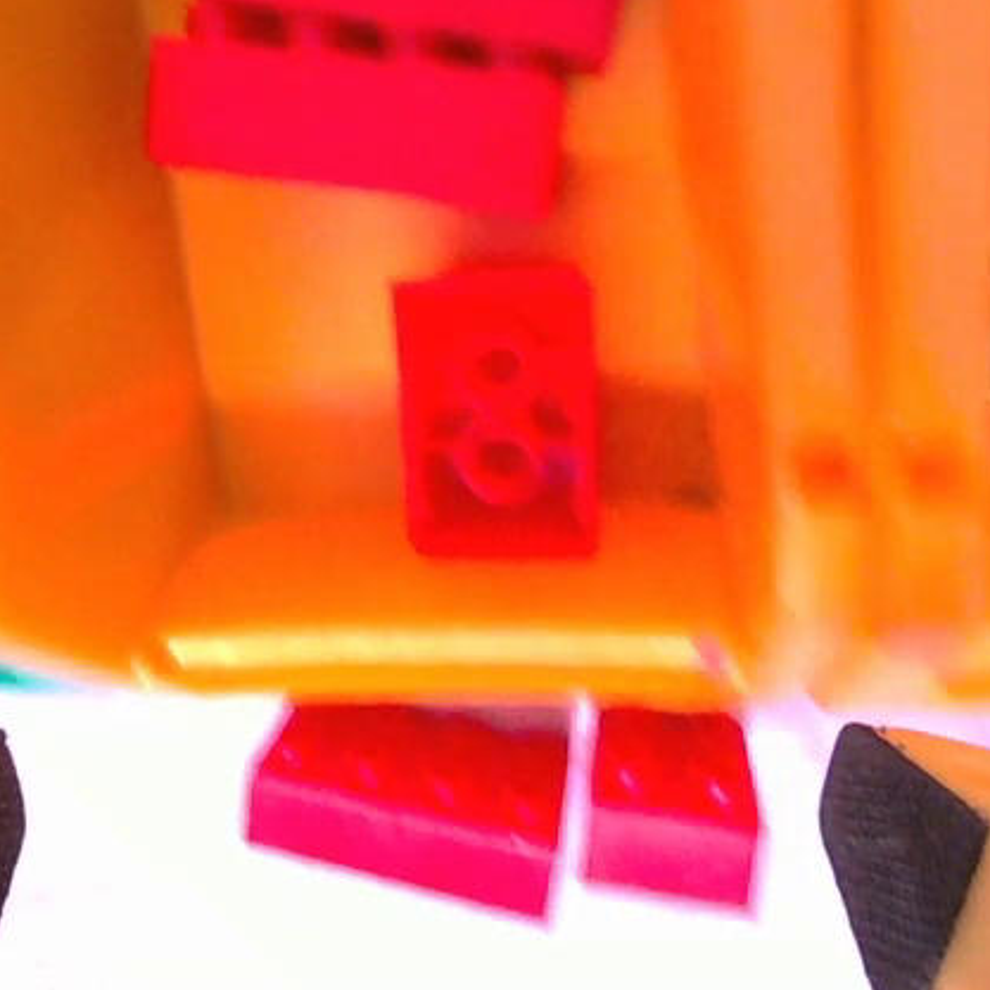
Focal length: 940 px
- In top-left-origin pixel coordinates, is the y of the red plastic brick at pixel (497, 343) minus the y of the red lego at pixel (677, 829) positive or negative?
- negative
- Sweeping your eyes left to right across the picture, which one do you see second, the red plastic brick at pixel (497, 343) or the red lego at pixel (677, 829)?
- the red lego
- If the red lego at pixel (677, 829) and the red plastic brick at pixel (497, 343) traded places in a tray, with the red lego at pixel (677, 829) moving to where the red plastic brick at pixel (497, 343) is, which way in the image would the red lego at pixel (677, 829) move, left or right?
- left
